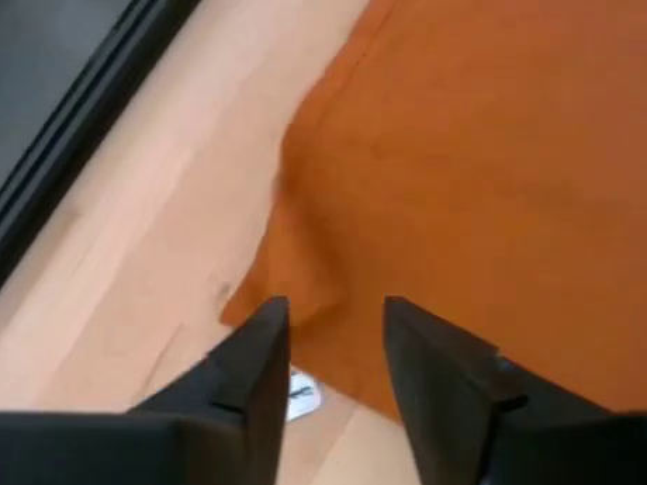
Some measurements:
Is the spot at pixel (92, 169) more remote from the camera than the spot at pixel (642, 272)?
yes

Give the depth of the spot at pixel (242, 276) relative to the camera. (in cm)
22.2cm

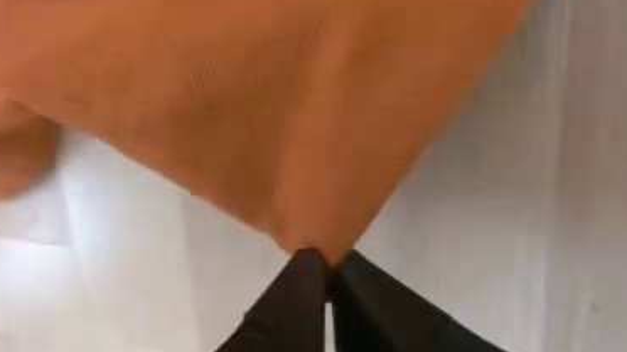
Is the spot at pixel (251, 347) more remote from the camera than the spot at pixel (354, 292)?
no

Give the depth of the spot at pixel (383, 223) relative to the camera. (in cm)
12.8cm

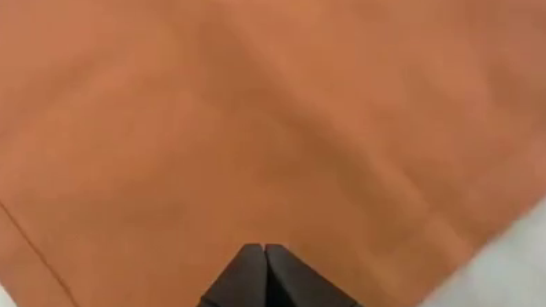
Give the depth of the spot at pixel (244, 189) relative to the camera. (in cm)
12.7cm

